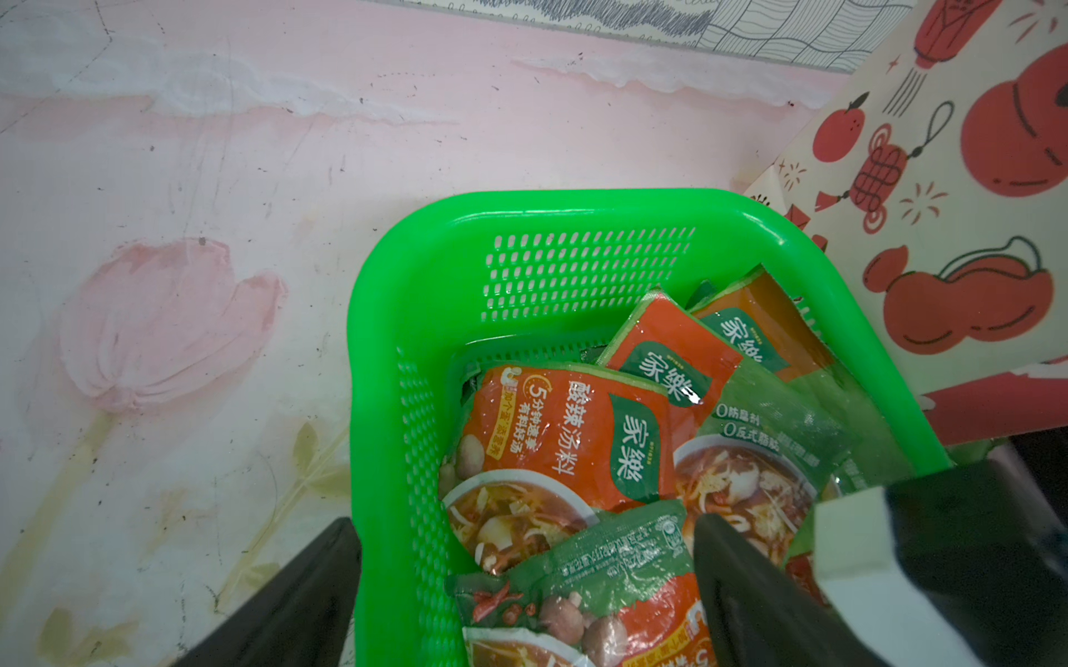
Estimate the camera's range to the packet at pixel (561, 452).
Roughly 7.2in.
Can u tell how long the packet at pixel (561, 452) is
Roughly 4.8in.
